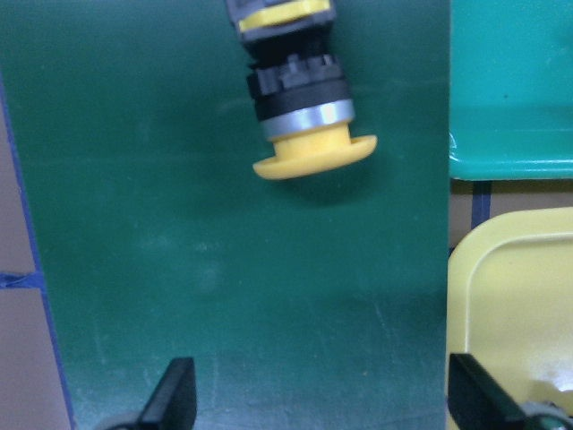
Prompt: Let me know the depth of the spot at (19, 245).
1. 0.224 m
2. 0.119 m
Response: 1

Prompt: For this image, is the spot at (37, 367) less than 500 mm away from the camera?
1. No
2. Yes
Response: 2

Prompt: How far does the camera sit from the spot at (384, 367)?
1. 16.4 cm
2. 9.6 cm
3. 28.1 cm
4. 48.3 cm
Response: 1

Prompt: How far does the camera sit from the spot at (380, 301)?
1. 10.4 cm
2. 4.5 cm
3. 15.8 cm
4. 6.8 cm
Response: 3

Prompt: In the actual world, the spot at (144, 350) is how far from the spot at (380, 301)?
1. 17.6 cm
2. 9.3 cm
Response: 2

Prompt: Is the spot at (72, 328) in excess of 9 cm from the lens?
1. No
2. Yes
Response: 2

